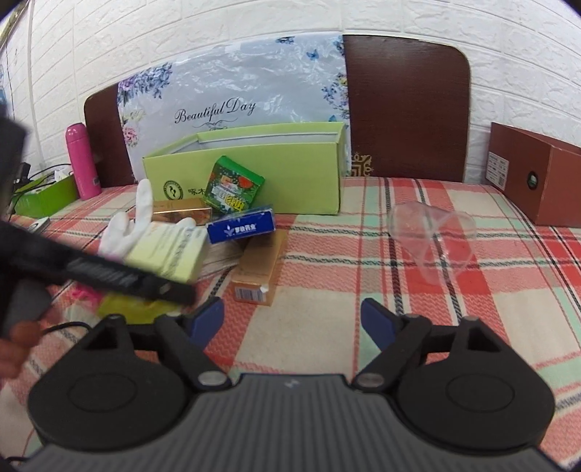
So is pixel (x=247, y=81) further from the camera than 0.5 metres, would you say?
no

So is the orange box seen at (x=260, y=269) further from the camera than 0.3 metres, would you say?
no

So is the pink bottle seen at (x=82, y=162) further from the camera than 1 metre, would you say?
no

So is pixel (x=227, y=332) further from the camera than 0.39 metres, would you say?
no

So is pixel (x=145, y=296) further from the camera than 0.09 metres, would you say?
yes

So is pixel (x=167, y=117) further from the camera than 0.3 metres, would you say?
yes

